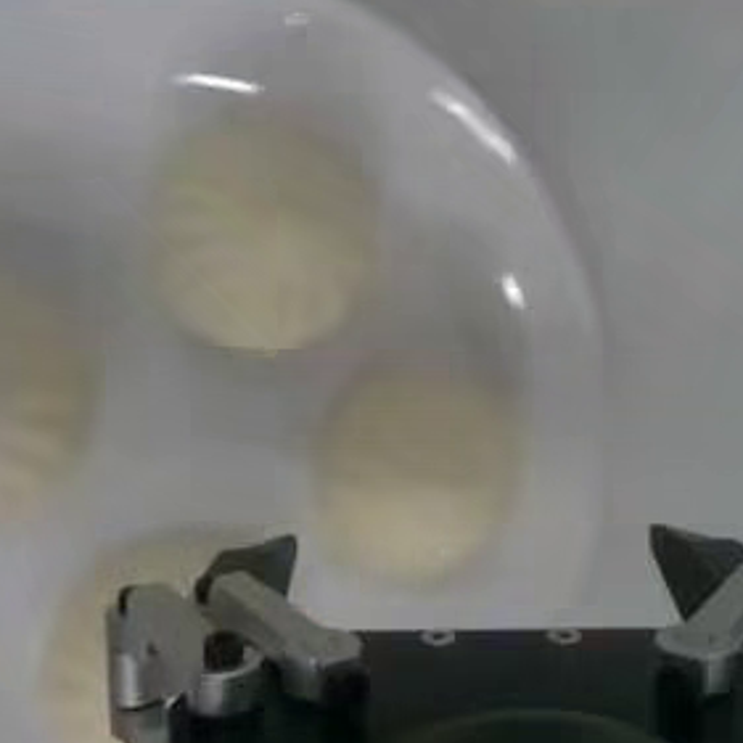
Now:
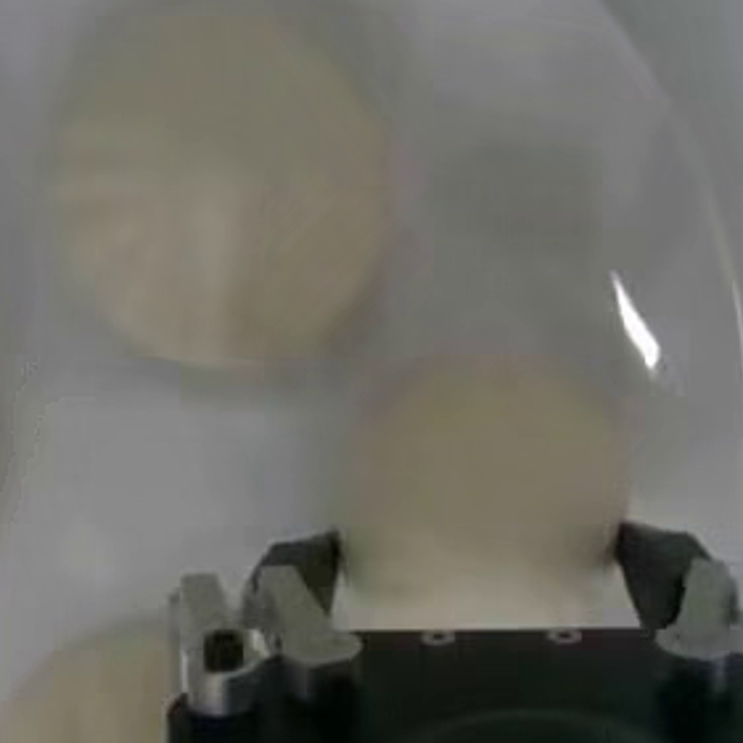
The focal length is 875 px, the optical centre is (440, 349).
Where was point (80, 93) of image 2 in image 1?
[177, 168]
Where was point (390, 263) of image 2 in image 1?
[365, 297]
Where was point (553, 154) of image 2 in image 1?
[477, 235]
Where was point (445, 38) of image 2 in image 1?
[412, 154]
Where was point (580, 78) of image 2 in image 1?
[497, 187]
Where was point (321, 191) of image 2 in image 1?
[325, 246]
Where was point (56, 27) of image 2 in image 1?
[167, 125]
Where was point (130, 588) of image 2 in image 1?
[174, 506]
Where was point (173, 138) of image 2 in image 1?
[233, 203]
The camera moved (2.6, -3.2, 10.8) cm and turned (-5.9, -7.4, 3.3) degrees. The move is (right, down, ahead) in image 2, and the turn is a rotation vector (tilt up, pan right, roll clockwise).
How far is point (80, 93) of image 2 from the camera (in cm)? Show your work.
Same point in image 1: (177, 168)
Lens distortion: small
With the camera's turn undone = (177, 168) rotated by (5.9, 7.4, -3.3) degrees = (279, 91)
Parallax in x = 279 − 80 = 199 px
Pixels from centre = 279 − 440 = -161 px
Depth = (focal length × move right − pixels from centre × move ahead) / parallax = (875 × 2.6 − (-161) × 10.8) / 199 = (2275 − (-1738.8)) / 199 = 4013.8 / 199 = 20.2 cm
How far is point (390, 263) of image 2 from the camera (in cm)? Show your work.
Same point in image 1: (365, 297)
Lens distortion: small
With the camera's turn undone = (365, 297) rotated by (5.9, 7.4, -3.3) degrees = (473, 207)
Parallax in x = 473 − 390 = 83 px
Pixels from centre = 473 − 440 = 33 px
Depth = (focal length × move right − pixels from centre × move ahead) / parallax = (875 × 2.6 − 33 × 10.8) / 83 = (2275 − 356.4) / 83 = 1918.6 / 83 = 23.1 cm
